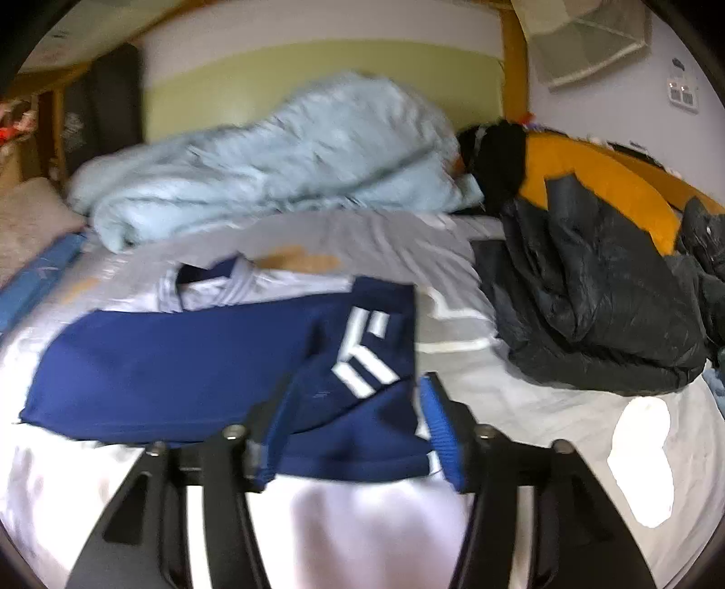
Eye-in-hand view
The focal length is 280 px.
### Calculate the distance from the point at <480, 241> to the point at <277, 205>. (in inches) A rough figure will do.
19 in

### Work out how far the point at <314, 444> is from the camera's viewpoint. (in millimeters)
161 mm

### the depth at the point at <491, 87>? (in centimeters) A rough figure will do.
74 cm

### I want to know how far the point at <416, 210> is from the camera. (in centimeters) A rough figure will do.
59 cm

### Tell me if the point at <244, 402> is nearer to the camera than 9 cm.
no

